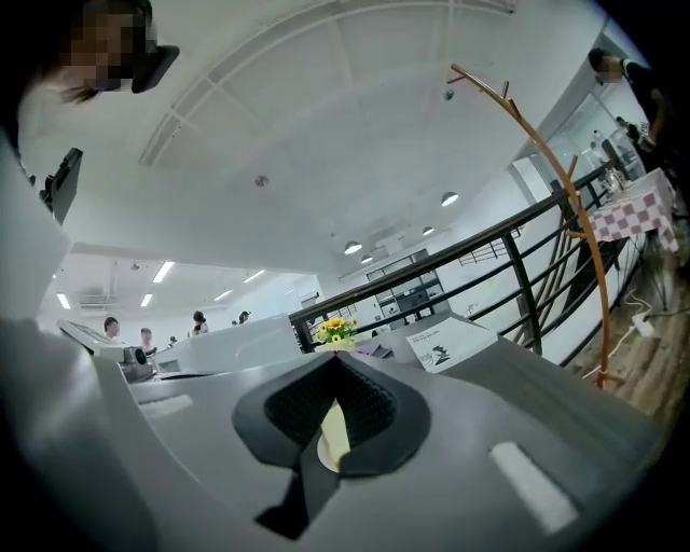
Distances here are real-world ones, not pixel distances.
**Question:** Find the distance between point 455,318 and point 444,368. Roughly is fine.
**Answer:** ~0.3 m

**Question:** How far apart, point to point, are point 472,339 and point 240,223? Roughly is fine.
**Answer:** ~3.5 m

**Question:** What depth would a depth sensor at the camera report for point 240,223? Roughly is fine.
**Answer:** ~2.8 m

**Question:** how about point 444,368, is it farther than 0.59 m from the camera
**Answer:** no

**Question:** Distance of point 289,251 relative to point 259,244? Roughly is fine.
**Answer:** ~1.1 m

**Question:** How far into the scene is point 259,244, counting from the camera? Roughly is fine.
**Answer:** ~3.1 m

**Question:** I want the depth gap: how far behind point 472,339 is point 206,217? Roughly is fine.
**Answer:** ~1.7 m

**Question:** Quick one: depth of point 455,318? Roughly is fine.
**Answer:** ~0.5 m

